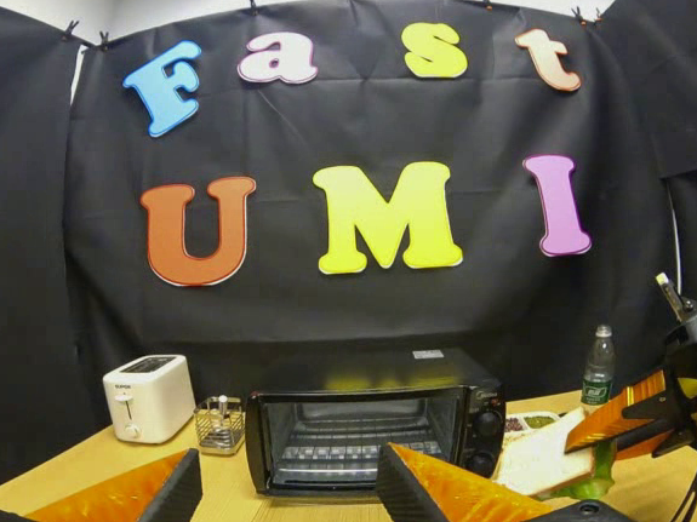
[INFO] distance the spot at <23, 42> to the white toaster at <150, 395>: 1186mm.
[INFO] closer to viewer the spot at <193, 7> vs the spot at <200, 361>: The spot at <200, 361>.
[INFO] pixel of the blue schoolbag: Not in this picture.
